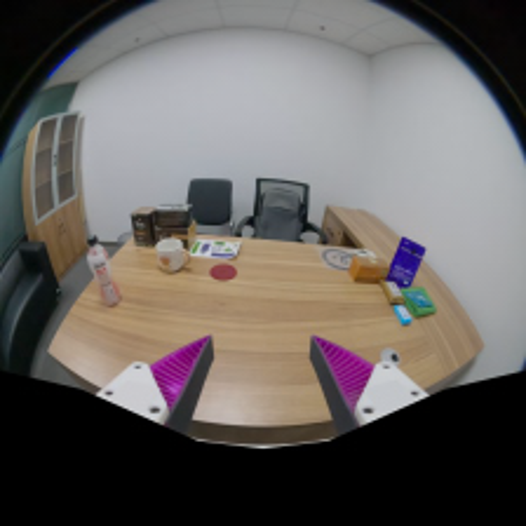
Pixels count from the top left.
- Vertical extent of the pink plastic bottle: 8.1 in
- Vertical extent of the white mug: 3.5 in
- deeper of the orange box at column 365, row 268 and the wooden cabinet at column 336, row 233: the wooden cabinet
